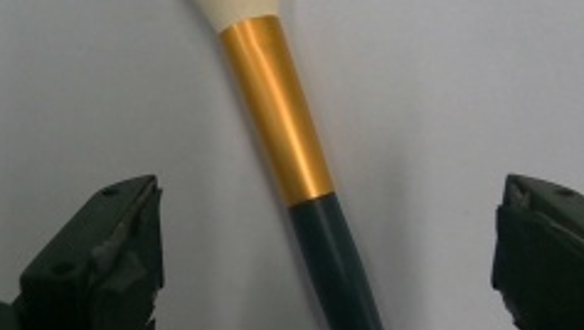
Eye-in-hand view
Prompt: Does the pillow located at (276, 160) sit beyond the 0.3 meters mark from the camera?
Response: This image doesn't seem to have a pillow in it.

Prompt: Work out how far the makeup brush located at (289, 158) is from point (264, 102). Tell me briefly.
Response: It's about 0.015 meters.

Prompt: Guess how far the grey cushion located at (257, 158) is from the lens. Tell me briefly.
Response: I can't spot any grey cushion.

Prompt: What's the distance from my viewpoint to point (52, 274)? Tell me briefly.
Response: It's 0.066 meters away.

